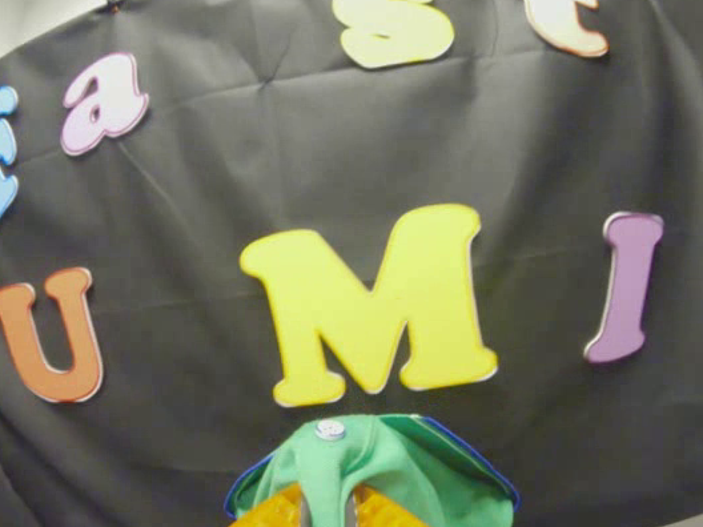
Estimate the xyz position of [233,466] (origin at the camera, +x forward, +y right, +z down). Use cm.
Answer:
(69.0, -21.9, 42.7)

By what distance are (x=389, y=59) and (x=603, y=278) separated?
0.538 meters

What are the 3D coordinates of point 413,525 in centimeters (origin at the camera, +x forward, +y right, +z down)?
(9.9, 1.9, 8.4)

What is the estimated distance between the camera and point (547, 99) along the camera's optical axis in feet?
1.996

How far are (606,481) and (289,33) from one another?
1133 mm

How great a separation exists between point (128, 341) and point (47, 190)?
0.387 meters

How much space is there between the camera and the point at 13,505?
61.5 cm

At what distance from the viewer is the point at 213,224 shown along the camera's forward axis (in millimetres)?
662

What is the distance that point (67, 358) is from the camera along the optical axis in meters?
0.697

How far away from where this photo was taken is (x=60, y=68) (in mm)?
657

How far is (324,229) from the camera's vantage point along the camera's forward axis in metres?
0.650

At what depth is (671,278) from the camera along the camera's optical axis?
2.013 ft

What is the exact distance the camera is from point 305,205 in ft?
2.132

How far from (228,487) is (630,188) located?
97.2 centimetres

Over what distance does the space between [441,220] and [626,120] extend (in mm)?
418

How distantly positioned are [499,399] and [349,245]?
383mm

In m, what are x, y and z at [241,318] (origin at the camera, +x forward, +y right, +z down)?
(0.667, -0.176, 0.099)

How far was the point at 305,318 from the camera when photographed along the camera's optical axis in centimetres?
65.9
